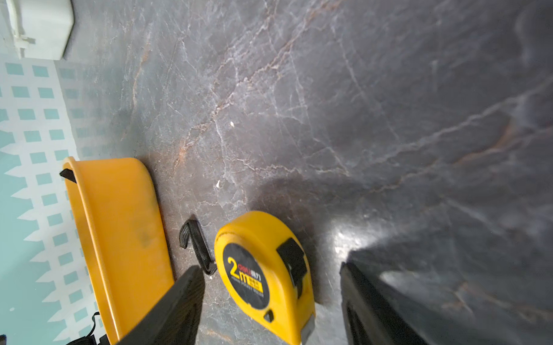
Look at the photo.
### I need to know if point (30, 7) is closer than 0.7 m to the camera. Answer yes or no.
Yes.

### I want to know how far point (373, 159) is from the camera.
0.083 m.

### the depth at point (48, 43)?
0.377 m.

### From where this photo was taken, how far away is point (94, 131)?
0.398 m.

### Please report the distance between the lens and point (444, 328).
0.080 m.

